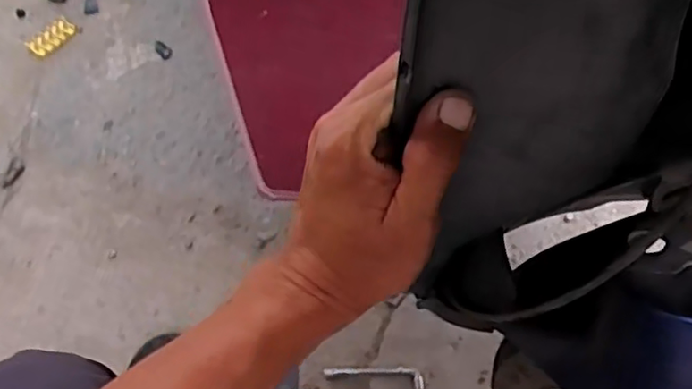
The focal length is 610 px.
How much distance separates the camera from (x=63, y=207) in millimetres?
948

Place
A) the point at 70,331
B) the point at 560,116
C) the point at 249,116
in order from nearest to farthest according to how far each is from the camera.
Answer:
the point at 560,116
the point at 249,116
the point at 70,331

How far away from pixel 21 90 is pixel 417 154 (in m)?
0.966

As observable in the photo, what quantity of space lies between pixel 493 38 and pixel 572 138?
0.074m

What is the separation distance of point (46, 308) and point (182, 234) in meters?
0.228

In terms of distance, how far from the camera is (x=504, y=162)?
29.5 centimetres

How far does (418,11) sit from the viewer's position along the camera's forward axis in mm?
218

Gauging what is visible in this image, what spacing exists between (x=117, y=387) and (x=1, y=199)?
0.815 meters

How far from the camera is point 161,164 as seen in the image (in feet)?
3.252

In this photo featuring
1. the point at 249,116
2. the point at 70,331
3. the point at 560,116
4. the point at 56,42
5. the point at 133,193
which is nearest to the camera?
the point at 560,116

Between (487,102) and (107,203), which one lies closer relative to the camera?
(487,102)

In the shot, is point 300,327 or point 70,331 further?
point 70,331

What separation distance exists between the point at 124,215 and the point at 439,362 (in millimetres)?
532

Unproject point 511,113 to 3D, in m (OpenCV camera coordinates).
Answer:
(0.071, -0.035, 0.270)

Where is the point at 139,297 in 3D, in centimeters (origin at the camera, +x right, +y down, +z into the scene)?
(-31.1, 15.5, 90.4)

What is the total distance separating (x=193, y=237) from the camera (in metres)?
0.948

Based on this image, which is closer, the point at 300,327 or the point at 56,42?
the point at 300,327

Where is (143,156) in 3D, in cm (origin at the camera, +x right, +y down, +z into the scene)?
(-33.2, -6.1, 99.5)

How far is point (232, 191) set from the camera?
98.0 cm

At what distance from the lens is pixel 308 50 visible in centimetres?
72.6

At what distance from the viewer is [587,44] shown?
241 mm

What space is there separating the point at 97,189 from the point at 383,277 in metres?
0.803

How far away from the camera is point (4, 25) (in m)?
1.070
